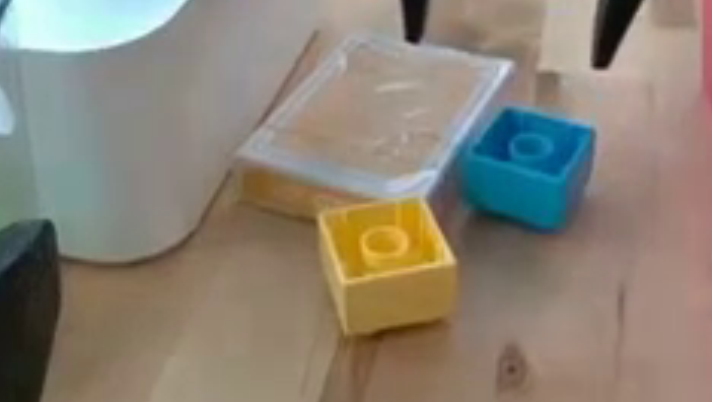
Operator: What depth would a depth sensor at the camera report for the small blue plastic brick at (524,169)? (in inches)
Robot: 11.8 inches
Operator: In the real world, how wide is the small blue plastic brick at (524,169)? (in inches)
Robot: 1.5 inches
